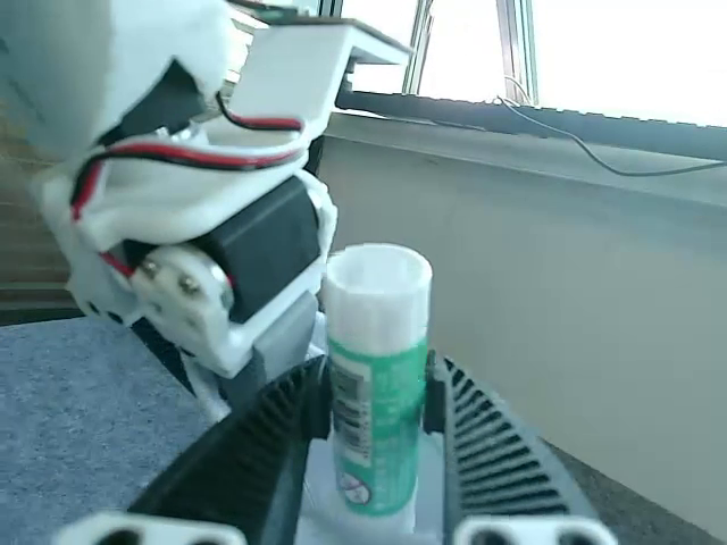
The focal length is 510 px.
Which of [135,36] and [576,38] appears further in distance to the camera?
[576,38]

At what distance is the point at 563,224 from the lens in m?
0.47

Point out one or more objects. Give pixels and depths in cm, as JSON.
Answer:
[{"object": "glue stick", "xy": [374, 397], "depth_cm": 11.2}]

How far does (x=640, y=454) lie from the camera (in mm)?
439

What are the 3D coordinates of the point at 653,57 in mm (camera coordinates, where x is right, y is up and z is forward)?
(429, 335, 795)

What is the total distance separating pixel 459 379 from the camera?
12.0 centimetres

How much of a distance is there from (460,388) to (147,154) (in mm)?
83

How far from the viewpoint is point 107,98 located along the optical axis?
96mm

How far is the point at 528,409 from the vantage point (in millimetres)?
516

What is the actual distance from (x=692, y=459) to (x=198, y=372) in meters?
0.42

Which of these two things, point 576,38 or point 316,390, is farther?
point 576,38

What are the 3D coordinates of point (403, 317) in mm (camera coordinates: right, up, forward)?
(5, -9, 104)

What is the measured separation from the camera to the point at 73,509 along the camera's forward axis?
31.0 cm

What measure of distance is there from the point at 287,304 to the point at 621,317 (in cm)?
38.5

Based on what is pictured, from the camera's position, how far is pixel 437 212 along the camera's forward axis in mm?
587

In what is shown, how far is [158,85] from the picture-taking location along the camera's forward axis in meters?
0.11

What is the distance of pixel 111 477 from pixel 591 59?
908 millimetres
